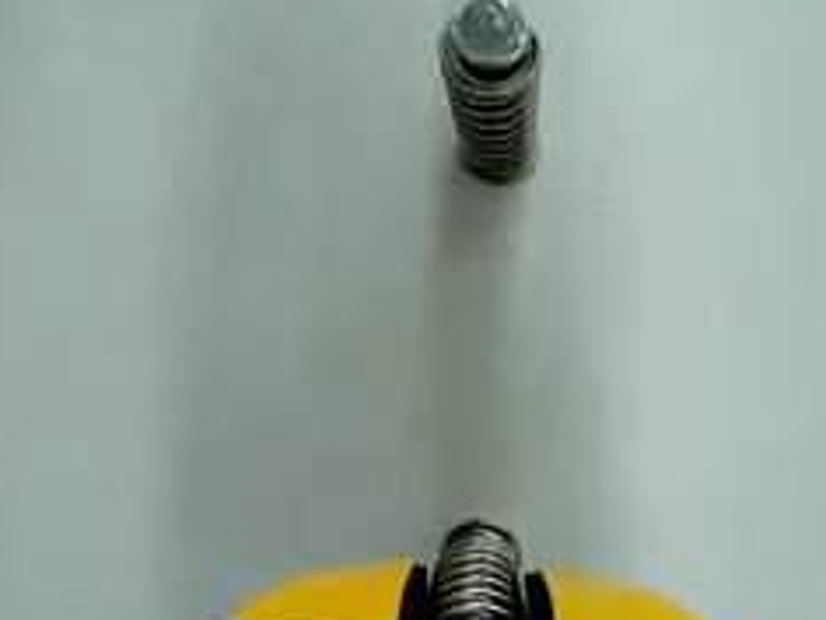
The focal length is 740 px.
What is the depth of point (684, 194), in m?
0.156
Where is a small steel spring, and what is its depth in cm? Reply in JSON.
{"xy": [488, 54], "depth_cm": 10.3}
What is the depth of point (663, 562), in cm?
14.1
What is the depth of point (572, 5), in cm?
16.7
